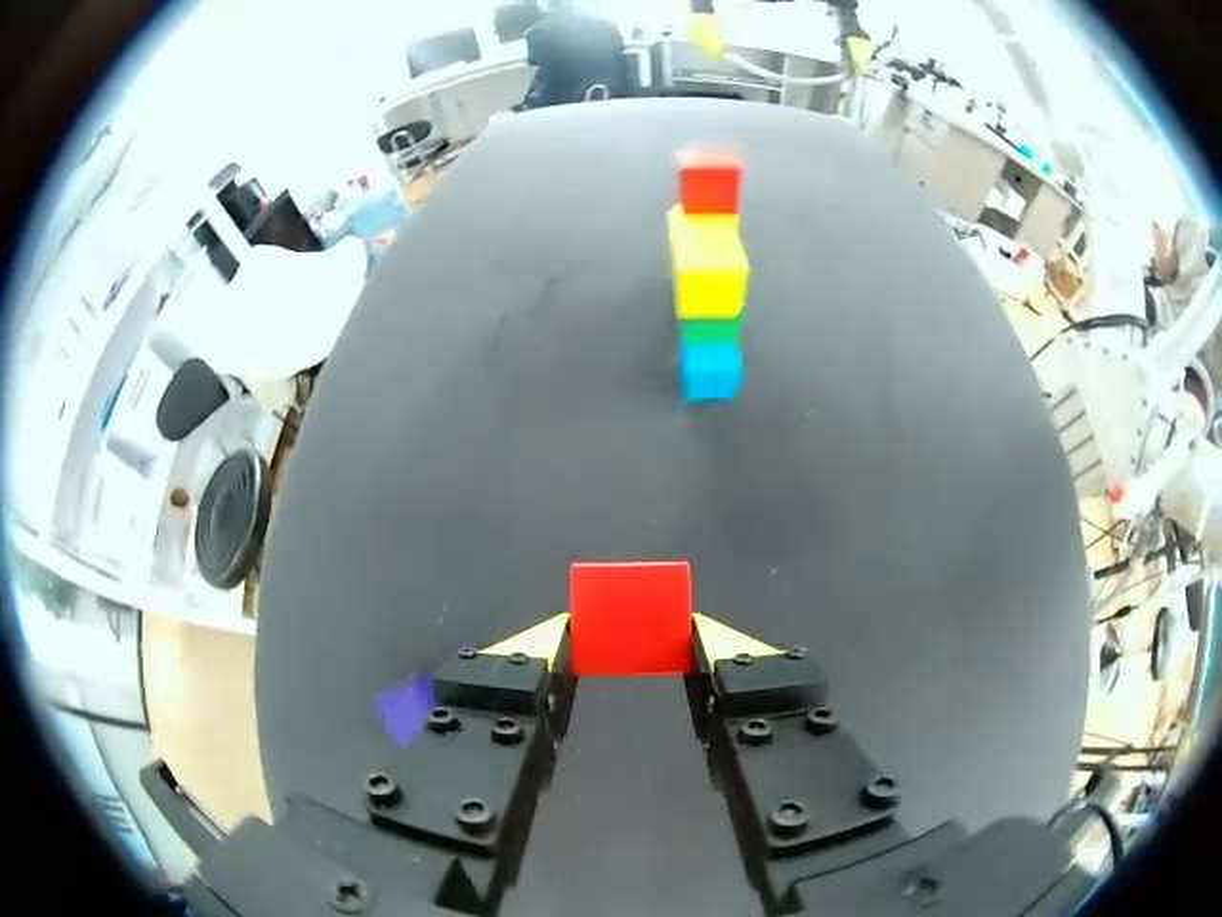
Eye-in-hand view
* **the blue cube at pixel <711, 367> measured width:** 35 millimetres
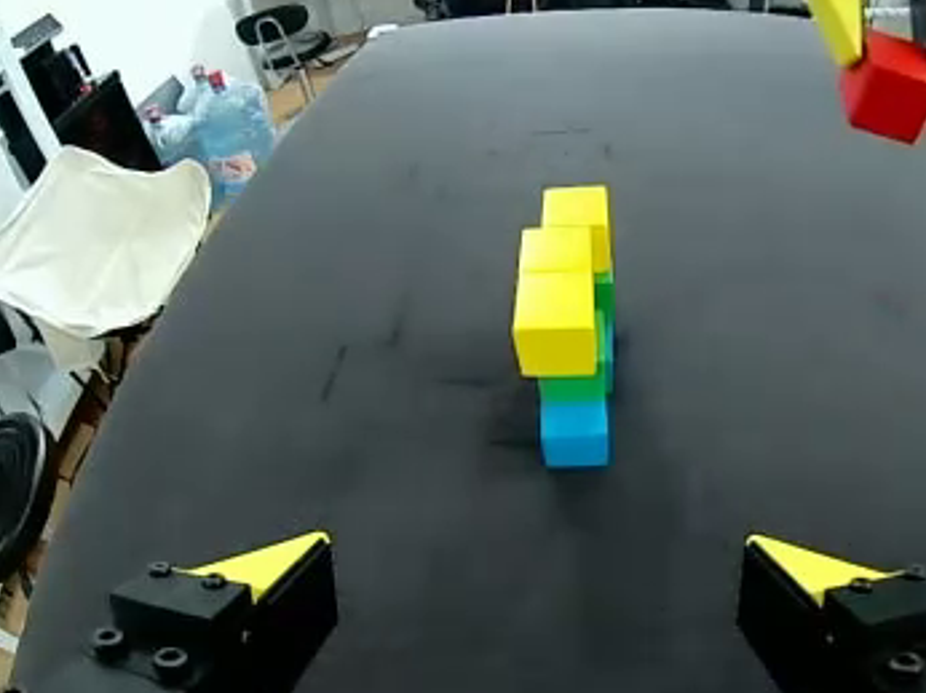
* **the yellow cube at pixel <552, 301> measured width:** 31 millimetres
